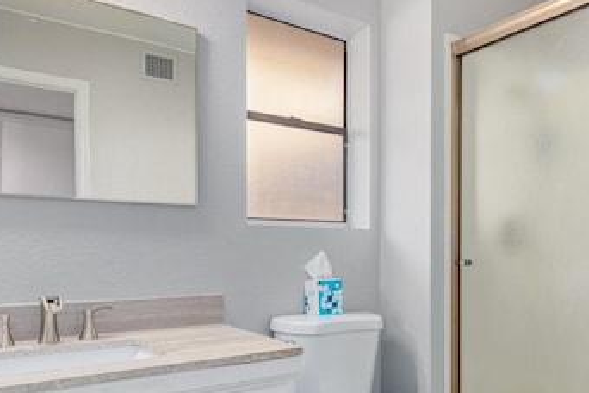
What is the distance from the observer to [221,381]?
1.22 m

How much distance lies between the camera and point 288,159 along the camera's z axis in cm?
223

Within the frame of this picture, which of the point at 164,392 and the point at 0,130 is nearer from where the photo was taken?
the point at 164,392

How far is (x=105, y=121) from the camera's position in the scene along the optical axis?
1.69 m

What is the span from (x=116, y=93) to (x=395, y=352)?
4.75 ft

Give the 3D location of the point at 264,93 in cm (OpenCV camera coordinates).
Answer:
(-11, -42, 221)

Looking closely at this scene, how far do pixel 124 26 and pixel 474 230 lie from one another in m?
1.47

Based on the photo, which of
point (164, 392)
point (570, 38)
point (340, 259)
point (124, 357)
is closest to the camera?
point (164, 392)

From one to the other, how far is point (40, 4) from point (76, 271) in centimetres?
80

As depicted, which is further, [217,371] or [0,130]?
[0,130]

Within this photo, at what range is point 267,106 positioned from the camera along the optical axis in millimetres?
2211

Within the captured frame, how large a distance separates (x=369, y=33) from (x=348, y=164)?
1.90 ft

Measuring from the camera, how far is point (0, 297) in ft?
4.90

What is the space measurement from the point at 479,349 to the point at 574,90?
104cm

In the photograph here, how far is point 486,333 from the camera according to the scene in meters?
1.89

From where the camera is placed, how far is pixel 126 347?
1.49m

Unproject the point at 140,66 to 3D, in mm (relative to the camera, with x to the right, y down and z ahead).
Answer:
(-494, -414, 1763)

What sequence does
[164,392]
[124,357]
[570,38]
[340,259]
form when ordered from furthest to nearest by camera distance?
[340,259]
[570,38]
[124,357]
[164,392]

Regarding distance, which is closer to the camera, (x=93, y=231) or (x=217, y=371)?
(x=217, y=371)

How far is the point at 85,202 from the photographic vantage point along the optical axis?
5.38 ft

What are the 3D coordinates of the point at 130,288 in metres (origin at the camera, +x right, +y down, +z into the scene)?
(-0.53, 0.31, 1.67)

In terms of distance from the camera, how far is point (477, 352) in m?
1.91

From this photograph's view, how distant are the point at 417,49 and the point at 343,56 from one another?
1.37 feet
